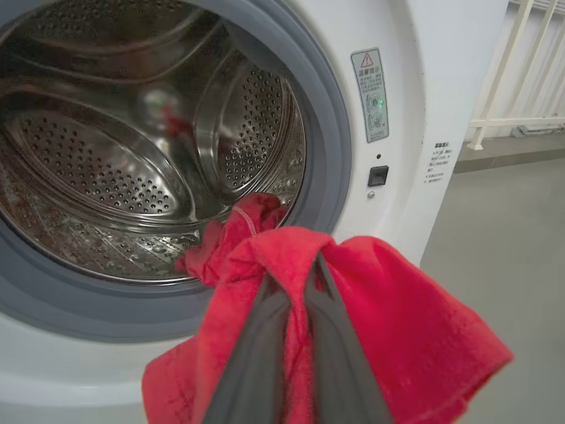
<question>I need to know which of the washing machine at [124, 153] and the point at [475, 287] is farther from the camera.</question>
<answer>The point at [475, 287].</answer>
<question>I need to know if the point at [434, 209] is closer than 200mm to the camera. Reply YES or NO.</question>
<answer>NO.</answer>
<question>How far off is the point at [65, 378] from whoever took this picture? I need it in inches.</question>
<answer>Approximately 11.0in.</answer>
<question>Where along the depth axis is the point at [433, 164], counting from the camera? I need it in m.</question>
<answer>Approximately 0.275m.</answer>
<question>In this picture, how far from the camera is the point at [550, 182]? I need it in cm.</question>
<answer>Approximately 118.0cm.</answer>
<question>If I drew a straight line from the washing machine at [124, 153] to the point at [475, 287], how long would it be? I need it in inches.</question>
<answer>Approximately 33.6in.</answer>
